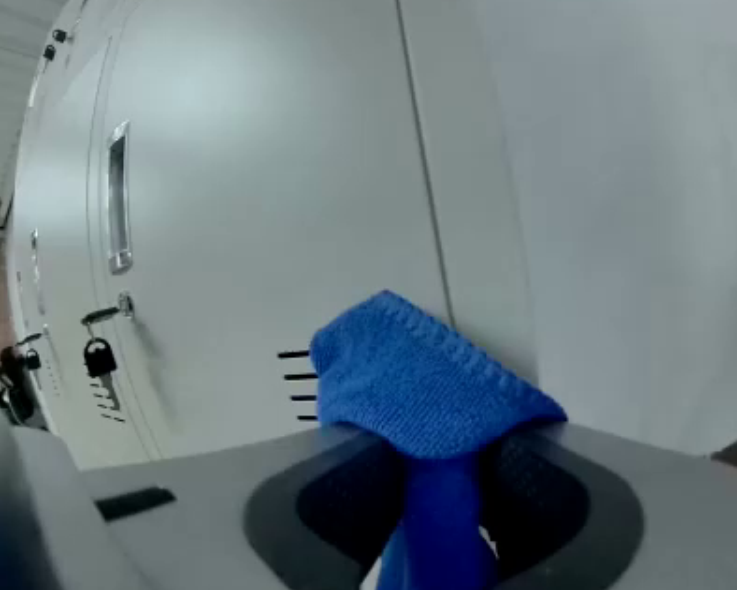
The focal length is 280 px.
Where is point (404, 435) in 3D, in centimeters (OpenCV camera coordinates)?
(1.1, 4.8, 9.2)

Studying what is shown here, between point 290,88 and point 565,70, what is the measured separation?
49.0 centimetres

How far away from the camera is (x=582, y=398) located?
0.383m

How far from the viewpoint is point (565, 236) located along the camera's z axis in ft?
1.180

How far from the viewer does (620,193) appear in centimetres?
31.8

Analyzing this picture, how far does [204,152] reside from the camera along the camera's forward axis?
6.11 inches

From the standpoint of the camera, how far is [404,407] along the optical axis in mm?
96

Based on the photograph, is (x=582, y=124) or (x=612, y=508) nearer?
(x=612, y=508)

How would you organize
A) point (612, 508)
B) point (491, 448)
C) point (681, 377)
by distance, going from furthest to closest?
point (681, 377) → point (491, 448) → point (612, 508)

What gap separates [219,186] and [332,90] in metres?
0.080

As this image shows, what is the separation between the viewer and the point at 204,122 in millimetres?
156

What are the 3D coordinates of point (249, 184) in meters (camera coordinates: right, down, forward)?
(-0.065, -0.057, 0.147)

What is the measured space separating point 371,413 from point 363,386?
1.0cm

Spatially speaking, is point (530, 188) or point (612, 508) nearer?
point (612, 508)

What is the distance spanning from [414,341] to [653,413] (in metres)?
0.598

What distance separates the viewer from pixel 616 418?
36.8cm

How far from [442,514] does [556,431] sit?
0.167 feet

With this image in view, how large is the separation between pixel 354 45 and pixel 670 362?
25.03 inches

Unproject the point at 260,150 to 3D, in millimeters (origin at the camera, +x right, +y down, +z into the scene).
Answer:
(-58, -72, 137)

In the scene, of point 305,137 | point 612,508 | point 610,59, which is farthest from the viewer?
point 610,59

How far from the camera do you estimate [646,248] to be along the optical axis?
1.030 feet

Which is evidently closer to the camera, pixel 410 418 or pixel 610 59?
pixel 410 418

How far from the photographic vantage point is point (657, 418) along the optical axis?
33.9 cm
